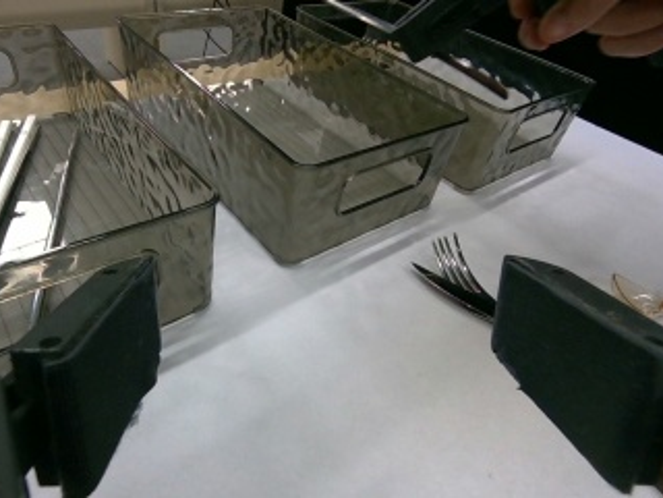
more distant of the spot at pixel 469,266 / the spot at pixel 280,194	the spot at pixel 469,266
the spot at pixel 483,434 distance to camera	8.9 inches
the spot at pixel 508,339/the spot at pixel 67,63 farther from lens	the spot at pixel 67,63
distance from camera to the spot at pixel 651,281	13.7 inches
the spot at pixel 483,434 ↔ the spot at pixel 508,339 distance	6.1 inches
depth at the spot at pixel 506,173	16.5 inches
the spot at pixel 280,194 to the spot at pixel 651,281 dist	11.1 inches
